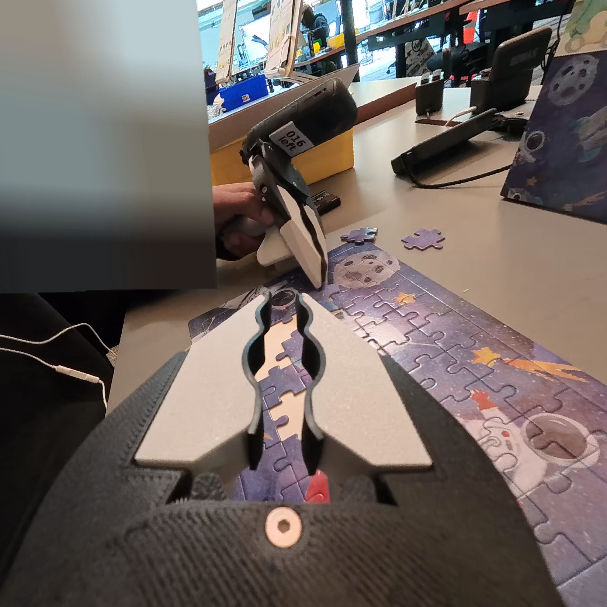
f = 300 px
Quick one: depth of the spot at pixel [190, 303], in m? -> It's about 0.338 m away.
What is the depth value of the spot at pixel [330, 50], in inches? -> The depth is 146.3 in.
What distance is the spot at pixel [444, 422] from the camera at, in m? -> The camera is 0.073 m from the spot at pixel [444, 422].
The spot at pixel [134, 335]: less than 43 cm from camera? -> yep
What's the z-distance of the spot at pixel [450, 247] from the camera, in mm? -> Somewhere near 289 mm.
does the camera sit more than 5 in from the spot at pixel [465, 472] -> nope
